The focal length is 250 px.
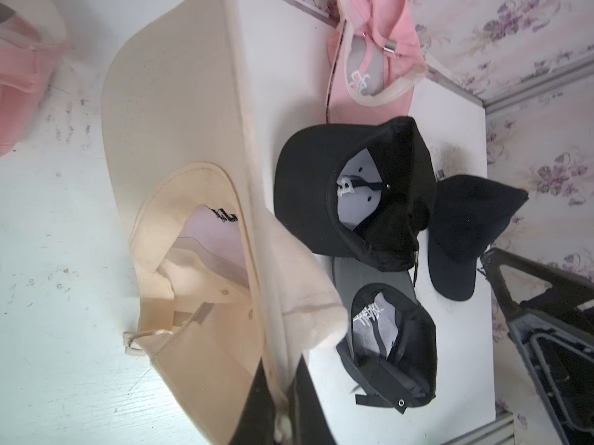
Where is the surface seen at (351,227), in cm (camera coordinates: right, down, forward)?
(9.0, 0.7, 42.2)

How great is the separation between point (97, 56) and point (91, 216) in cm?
16.9

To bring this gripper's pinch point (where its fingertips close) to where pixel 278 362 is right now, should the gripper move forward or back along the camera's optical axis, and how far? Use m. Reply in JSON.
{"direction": "back", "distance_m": 0.020}

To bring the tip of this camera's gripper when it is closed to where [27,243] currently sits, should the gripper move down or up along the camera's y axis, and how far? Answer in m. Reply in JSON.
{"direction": "up", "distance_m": 0.030}

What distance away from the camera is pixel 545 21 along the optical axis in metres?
0.491

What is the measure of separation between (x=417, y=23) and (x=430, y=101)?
0.475 ft

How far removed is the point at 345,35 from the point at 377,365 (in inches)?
17.99

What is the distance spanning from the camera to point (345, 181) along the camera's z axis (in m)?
0.404

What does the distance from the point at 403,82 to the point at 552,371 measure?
43.5cm

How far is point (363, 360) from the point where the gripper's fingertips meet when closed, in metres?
0.312

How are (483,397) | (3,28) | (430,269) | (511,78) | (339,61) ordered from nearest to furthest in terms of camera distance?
1. (3,28)
2. (339,61)
3. (430,269)
4. (483,397)
5. (511,78)

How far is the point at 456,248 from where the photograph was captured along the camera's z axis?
1.655 ft

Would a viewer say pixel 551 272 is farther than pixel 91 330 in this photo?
No

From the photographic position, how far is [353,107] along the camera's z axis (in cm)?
42.8

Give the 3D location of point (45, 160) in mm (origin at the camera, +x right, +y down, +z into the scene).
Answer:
(-257, -60, 239)

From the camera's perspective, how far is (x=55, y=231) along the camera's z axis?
24.0 cm

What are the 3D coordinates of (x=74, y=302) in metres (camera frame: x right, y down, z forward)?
(-0.229, 0.077, 0.245)

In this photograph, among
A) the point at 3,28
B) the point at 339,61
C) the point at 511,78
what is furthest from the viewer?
the point at 511,78

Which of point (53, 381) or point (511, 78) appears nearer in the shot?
point (53, 381)

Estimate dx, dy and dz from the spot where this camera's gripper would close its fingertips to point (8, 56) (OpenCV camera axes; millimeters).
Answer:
(-198, -159, 67)

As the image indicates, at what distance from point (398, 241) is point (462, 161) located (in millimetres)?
340

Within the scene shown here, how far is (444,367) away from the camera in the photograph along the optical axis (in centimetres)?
52.6

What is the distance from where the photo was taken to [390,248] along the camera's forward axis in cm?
41.8

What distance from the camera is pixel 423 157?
358 millimetres

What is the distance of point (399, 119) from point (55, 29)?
1.220 ft

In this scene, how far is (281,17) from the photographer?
389 mm

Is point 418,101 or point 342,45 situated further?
point 418,101
